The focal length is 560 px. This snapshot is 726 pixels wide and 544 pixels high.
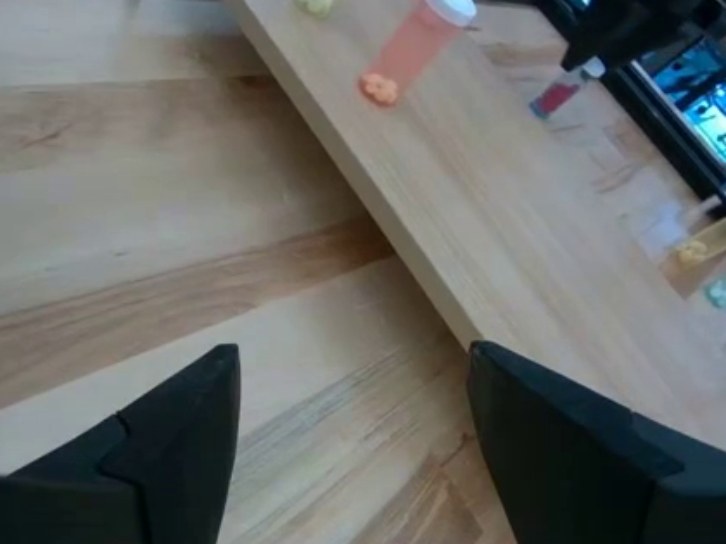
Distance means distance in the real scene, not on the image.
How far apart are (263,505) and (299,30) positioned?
228 millimetres

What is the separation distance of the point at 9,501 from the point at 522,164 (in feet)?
1.14

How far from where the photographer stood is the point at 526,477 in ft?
0.28

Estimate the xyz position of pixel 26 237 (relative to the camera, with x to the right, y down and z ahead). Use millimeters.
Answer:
(-126, -13, 197)

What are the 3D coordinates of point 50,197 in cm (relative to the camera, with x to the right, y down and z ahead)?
(-12.4, -3.0, 21.0)

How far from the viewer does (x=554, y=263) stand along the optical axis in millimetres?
309

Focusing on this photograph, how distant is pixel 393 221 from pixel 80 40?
0.18 metres

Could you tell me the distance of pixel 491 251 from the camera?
0.925ft

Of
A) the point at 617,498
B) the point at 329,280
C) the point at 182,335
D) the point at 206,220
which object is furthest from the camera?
the point at 329,280

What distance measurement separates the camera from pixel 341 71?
29.0cm

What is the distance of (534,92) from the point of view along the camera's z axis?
1.809ft

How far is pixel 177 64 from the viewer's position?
0.957ft

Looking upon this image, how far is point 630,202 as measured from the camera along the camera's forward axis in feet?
1.77

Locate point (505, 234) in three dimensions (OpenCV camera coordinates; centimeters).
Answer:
(7.2, -2.0, 29.8)

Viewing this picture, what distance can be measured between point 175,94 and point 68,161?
0.253ft

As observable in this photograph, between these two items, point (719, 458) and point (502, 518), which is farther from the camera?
point (502, 518)

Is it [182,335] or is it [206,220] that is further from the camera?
[206,220]

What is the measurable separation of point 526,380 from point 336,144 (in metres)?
0.19

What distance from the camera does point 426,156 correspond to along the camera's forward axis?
0.964 ft

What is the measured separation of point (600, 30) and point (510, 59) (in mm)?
111

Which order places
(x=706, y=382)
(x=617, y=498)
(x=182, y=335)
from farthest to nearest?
(x=706, y=382)
(x=182, y=335)
(x=617, y=498)

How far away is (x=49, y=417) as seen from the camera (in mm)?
172
